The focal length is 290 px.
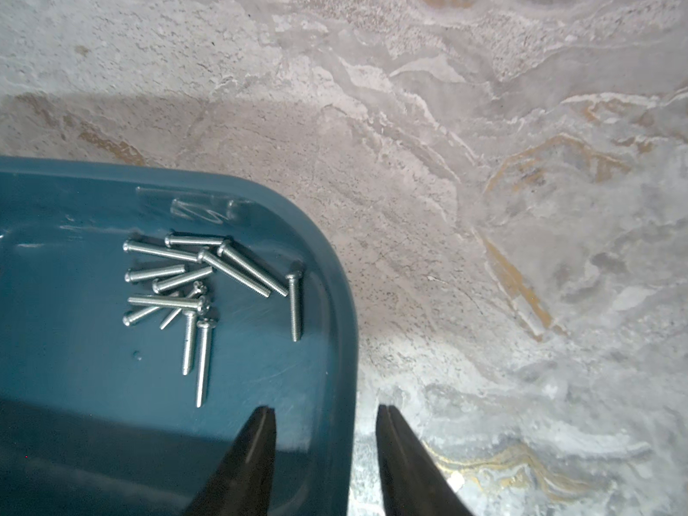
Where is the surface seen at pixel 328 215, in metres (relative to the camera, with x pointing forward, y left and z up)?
(0.157, 0.009, 0.022)

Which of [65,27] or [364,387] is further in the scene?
[65,27]

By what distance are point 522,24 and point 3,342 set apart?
1.081 feet

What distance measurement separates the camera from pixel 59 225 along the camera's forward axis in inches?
6.19

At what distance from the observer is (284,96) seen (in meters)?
0.161

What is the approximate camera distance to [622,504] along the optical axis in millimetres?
143

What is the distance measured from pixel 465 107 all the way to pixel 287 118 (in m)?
0.095

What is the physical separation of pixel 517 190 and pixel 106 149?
9.13 inches

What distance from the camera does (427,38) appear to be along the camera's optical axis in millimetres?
157

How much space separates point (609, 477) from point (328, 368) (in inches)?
5.47

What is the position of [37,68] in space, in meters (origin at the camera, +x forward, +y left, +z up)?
(0.173, 0.195, 0.112)

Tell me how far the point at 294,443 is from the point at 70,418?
0.414ft

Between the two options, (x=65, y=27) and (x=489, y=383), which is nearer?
(x=489, y=383)

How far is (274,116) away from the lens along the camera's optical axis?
161 millimetres

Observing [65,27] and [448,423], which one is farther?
[65,27]

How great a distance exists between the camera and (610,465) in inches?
5.68

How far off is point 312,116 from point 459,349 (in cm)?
13.8

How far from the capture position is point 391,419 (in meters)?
0.087

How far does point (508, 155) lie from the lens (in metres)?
0.152

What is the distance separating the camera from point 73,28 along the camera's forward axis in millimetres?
172

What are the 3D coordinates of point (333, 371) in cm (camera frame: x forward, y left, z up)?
(14.6, 0.6, -5.3)
